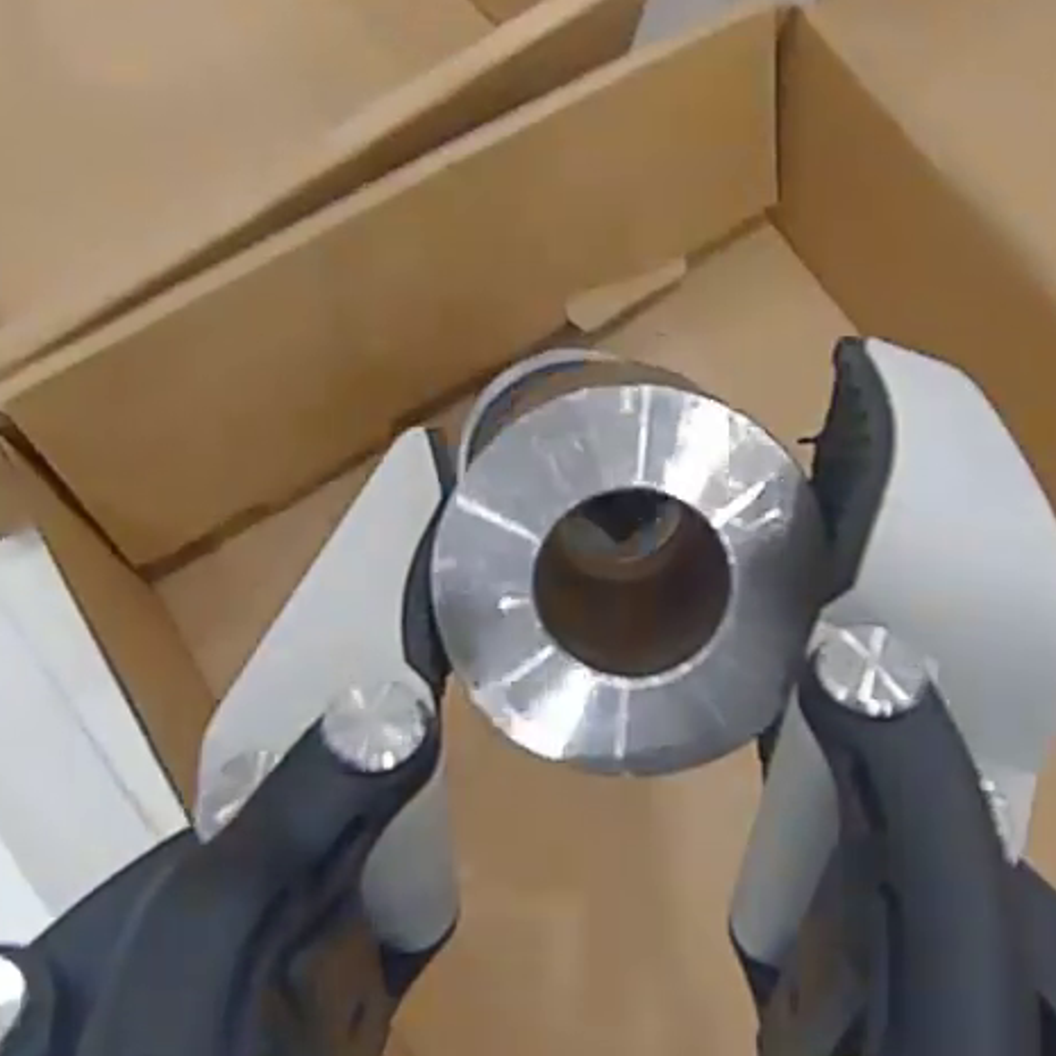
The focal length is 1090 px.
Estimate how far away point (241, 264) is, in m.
0.23
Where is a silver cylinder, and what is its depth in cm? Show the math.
Pixel: (625, 568)
Opposite edges: (572, 764), (681, 377)
Size in pixels = sqrt((681 - 572)^2 + (764 - 377)^2) = 402 px
Actual size: about 4.0 cm
Depth = focal length * actual size / size in pixels = 1090 * 4.0 / 402 = 10.8 cm
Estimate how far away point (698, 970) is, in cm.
24.8
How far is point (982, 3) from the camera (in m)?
0.24
